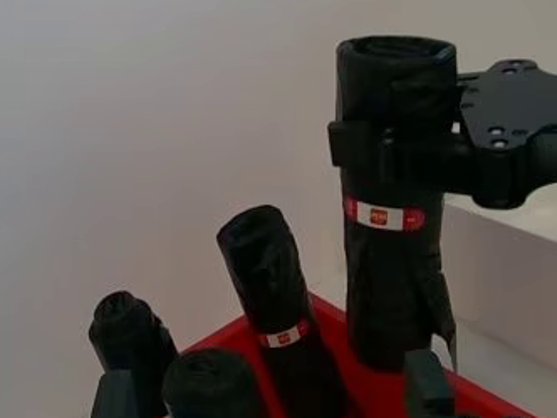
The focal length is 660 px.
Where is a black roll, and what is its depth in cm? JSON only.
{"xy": [257, 242], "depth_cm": 39.2}
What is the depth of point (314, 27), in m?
0.58
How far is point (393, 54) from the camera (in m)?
0.26
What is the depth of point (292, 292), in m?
0.41
